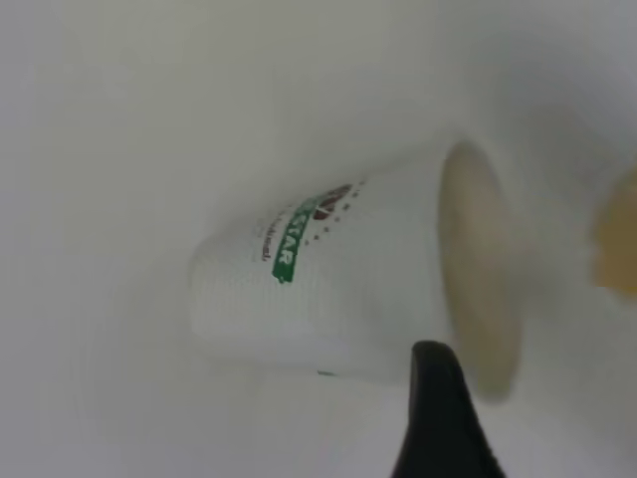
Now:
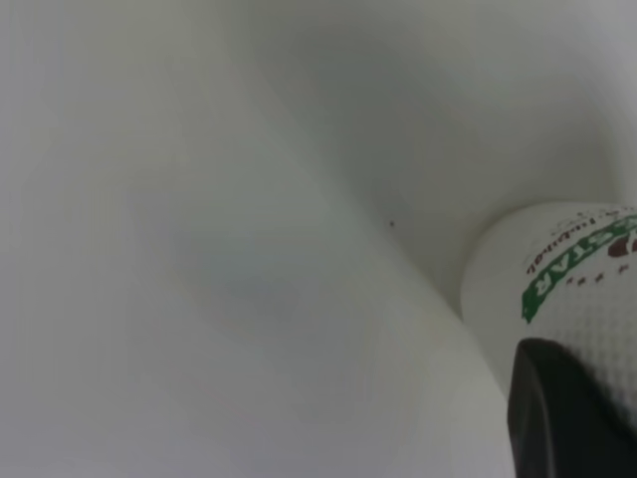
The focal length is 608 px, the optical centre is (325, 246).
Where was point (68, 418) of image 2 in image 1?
[50, 432]
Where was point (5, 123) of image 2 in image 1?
[19, 243]
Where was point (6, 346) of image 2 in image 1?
[19, 380]
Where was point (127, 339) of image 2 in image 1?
[80, 378]
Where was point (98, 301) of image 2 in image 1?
[64, 352]
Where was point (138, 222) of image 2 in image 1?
[83, 300]
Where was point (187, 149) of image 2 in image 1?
[106, 255]
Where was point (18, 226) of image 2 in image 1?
[25, 303]
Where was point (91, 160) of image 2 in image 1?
[58, 263]
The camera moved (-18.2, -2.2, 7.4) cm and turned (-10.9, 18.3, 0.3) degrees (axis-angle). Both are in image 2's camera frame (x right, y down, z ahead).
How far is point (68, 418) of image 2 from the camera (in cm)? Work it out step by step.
Same point in image 1: (50, 432)
Lens distortion: small
With the camera's turn undone = (50, 432) rotated by (10.9, -18.3, -0.3) degrees = (-213, 340)
Shift in x = -213 - 68 = -281 px
Pixels from centre = -213 - 325 = -538 px
Depth = (focal length * move right - pixels from centre * move ahead) / shift = (608 * (-18.2) - (-538) * 7.4) / (-281) = (-11065.6 - (-3981.2)) / (-281) = -7084.4 / (-281) = 25.2 cm
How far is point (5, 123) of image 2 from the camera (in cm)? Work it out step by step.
Same point in image 1: (19, 243)
Lens distortion: small
With the camera's turn undone = (19, 243) rotated by (10.9, -18.3, -0.3) degrees = (-296, 111)
Shift in x = -296 - 5 = -301 px
Pixels from centre = -296 - 325 = -621 px
Depth = (focal length * move right - pixels from centre * move ahead) / shift = (608 * (-18.2) - (-621) * 7.4) / (-301) = (-11065.6 - (-4595.4)) / (-301) = -6470.2 / (-301) = 21.5 cm
